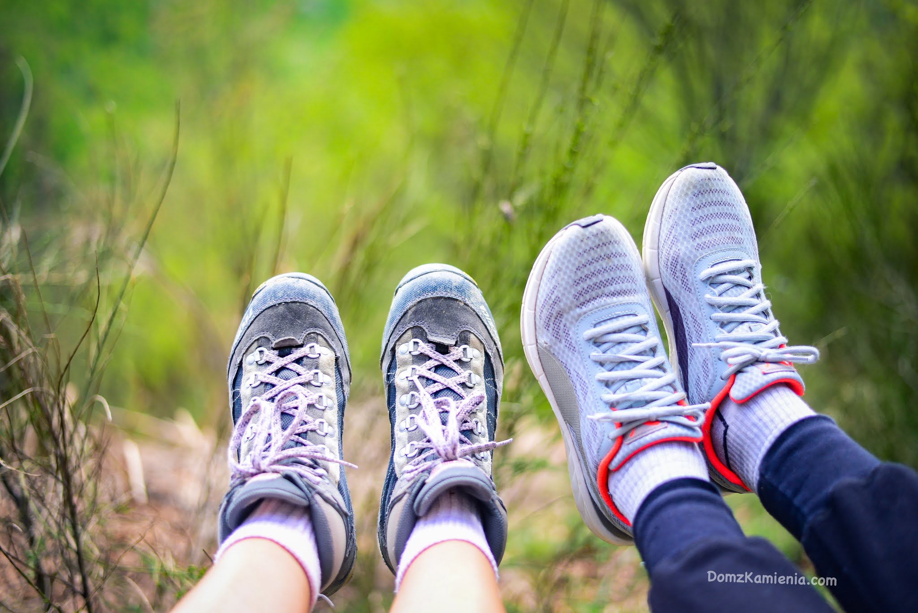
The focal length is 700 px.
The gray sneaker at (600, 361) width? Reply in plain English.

0.099 m

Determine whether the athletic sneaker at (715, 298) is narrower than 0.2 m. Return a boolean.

true

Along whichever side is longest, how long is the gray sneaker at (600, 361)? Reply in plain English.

It's 0.246 m long.

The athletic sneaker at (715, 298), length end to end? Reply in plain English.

Probably 0.256 m.

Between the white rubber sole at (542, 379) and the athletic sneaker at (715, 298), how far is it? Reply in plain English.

They're about 0.145 m apart.

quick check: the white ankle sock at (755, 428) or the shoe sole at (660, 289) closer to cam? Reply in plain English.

Looks like the white ankle sock.

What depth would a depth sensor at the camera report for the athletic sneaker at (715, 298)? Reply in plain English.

Approximately 0.532 m.

